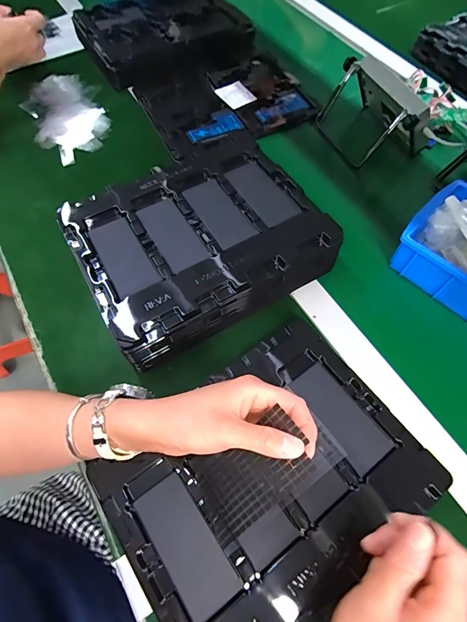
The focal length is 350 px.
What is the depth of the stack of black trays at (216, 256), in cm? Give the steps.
Edge pixels: (113, 339), (336, 221)
Physical size ≈ 31.5 cm
Size in pixels = √((336 − 113)² + (339 − 221)²) = 252 px
Depth = focal length × physical size ÷ size in pixels = 350 × 31.5 ÷ 252 = 43.8 cm
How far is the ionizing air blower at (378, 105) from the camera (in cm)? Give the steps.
Edge pixels: (343, 64), (424, 146)
Physical size ≈ 18.2 cm
Size in pixels = √((424 − 343)² + (146 − 64)²) = 115 px
Depth = focal length × physical size ÷ size in pixels = 350 × 18.2 ÷ 115 = 55.4 cm
